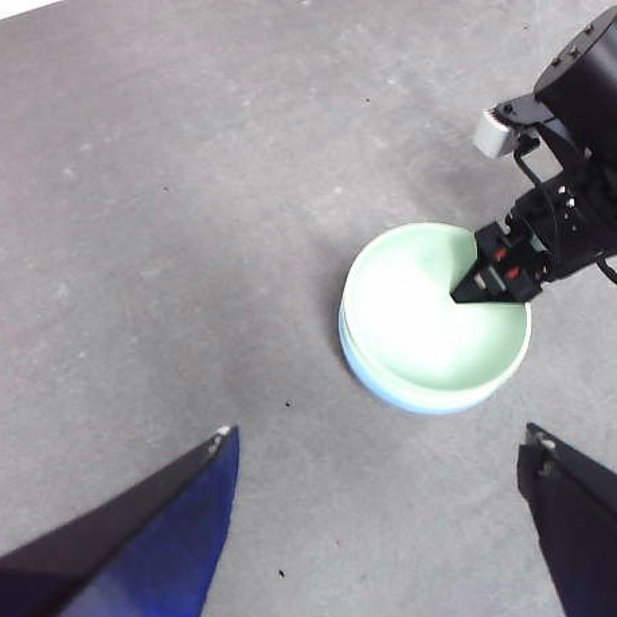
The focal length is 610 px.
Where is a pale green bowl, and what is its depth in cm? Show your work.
Location: (432, 355)
Edges: (367, 246), (487, 395)
Size in the image = sqrt((487 - 367)**2 + (395 - 246)**2) = 191 px
Real size ~ 14.6 cm
Depth = focal length * real size / size in the image = 610 * 14.6 / 191 = 46.6 cm
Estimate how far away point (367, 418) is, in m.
0.48
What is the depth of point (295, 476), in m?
0.46
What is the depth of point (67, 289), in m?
0.51
